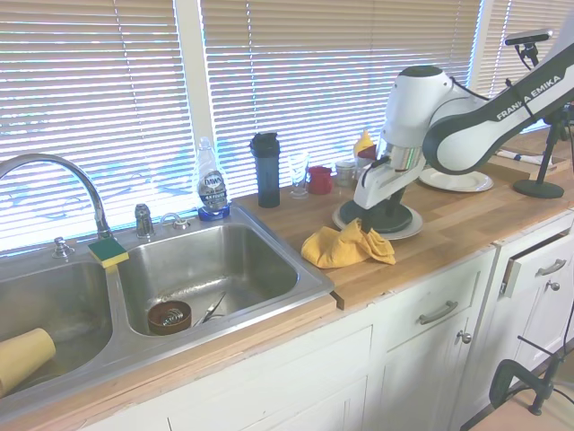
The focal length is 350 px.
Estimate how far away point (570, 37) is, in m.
0.46
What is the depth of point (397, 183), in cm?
74.3
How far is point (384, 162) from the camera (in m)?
0.68
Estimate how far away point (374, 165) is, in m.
0.66
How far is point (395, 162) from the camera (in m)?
0.68
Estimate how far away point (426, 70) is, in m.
0.60
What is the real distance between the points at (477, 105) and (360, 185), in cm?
23.5
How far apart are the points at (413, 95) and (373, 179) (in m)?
0.16
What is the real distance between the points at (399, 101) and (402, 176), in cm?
17.5
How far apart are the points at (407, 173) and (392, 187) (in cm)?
5.1
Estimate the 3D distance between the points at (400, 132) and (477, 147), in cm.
15.0
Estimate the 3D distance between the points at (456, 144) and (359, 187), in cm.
20.5
